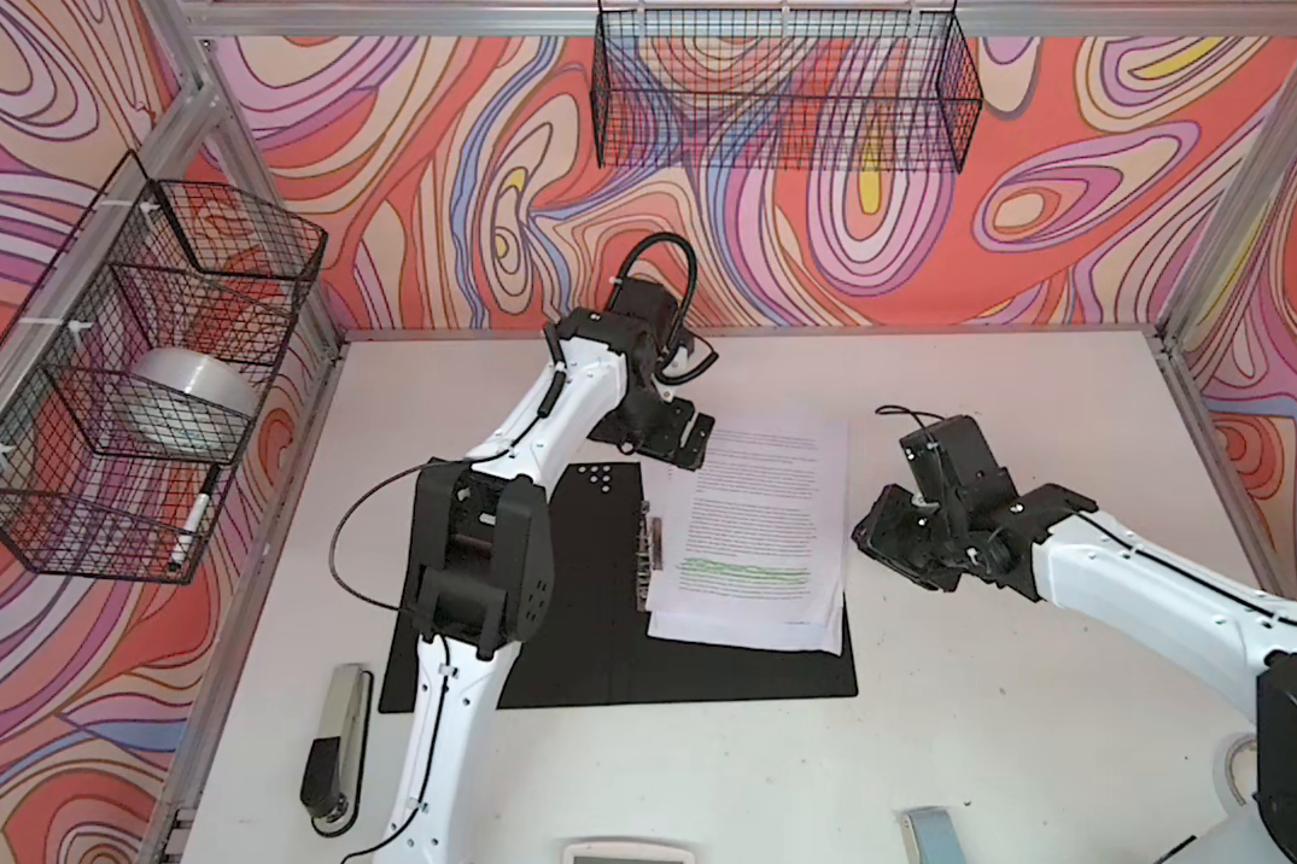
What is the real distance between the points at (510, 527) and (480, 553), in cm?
4.6
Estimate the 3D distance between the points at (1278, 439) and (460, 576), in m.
0.964
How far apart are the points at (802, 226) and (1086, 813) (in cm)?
74.6
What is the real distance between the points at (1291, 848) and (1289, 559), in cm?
66.2
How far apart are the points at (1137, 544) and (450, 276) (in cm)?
93.1
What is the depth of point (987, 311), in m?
1.271
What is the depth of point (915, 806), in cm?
84.1
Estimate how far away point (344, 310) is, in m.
1.239
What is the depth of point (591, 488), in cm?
107.2
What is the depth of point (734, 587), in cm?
97.9
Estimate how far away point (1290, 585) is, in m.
1.041
